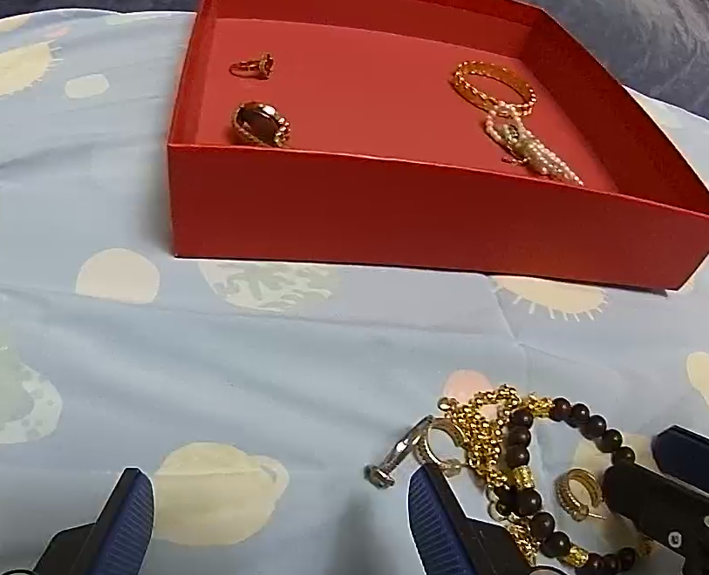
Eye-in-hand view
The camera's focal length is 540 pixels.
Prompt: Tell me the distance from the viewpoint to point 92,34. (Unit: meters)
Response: It's 0.296 meters away.

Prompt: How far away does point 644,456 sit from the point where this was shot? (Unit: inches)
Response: Maybe 6.9 inches.

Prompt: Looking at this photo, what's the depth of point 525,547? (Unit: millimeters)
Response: It's roughly 143 millimeters from the lens.

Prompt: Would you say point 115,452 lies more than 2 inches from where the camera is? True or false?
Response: True

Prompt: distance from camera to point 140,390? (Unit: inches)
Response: The camera is 5.8 inches from point 140,390.

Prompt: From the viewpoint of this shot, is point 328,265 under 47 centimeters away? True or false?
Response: True

